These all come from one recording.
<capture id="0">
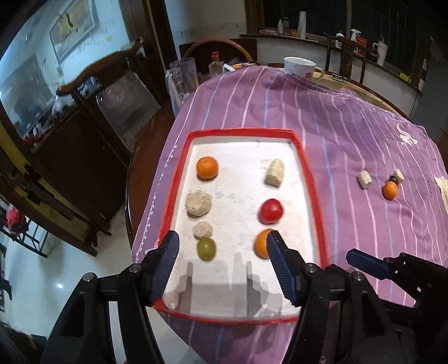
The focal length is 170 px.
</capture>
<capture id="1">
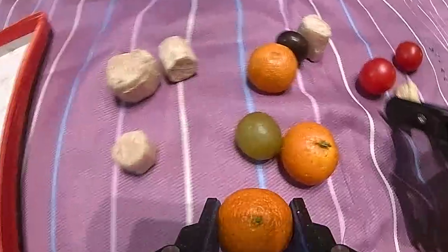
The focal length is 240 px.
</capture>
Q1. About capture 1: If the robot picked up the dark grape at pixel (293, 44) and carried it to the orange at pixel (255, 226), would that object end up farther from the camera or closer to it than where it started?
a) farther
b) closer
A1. b)

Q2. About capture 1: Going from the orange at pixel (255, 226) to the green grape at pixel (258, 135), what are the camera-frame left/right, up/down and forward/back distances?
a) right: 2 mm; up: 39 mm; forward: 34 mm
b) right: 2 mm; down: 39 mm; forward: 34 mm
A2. a)

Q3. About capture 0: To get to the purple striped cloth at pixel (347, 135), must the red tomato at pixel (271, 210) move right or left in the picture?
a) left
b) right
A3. b)

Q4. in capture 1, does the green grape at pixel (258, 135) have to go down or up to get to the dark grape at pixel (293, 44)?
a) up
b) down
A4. a)

